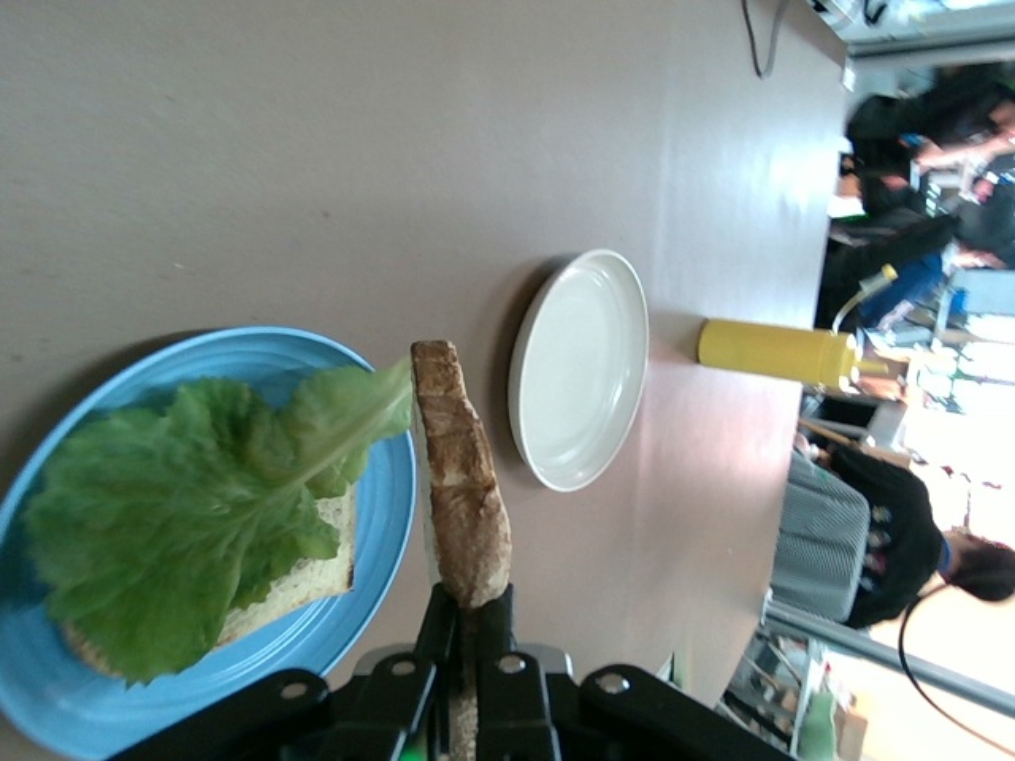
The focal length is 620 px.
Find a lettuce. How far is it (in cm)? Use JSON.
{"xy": [175, 509], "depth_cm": 25.1}
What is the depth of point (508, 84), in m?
0.414
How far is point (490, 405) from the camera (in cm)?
46.5
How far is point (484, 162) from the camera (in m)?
0.409
